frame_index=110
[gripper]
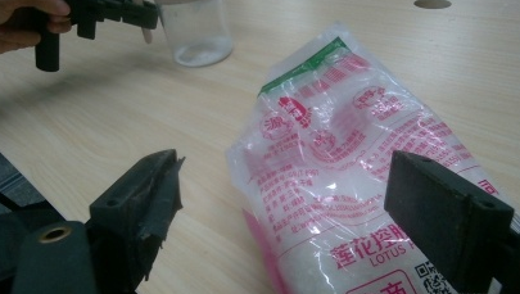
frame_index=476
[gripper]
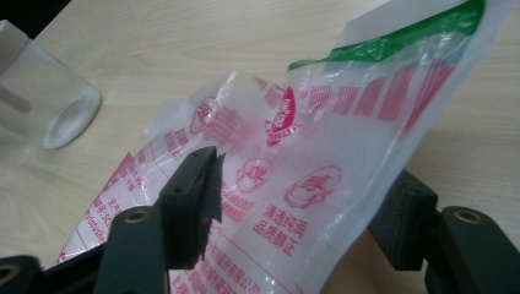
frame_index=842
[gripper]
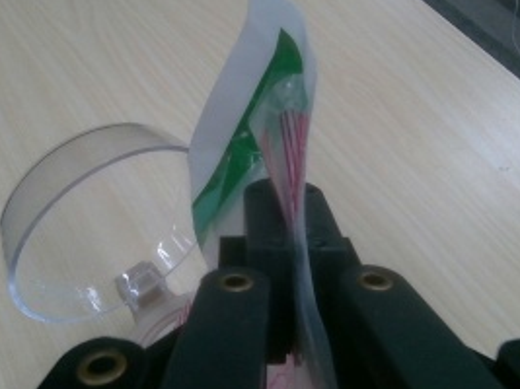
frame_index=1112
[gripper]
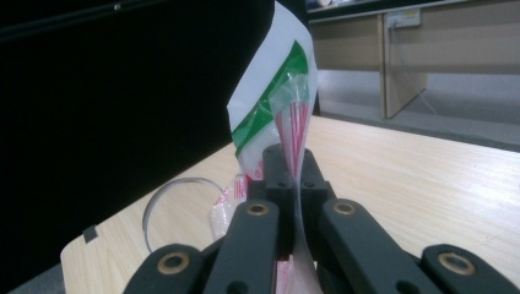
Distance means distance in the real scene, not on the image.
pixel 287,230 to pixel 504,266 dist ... 320 millimeters
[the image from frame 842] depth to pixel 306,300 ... 77 millimeters
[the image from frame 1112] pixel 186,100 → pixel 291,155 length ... 1042 millimeters
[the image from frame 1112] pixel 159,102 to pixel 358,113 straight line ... 1440 millimeters
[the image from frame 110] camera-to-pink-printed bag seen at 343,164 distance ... 155 millimeters
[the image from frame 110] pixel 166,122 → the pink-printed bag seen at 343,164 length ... 178 millimeters
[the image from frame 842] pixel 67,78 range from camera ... 349 millimeters
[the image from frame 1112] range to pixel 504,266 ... 269 millimeters
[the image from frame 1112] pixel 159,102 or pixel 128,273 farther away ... Pixel 159,102
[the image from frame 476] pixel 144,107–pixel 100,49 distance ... 200 millimeters
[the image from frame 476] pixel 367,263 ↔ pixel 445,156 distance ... 57 millimeters
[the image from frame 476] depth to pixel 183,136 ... 187 millimeters
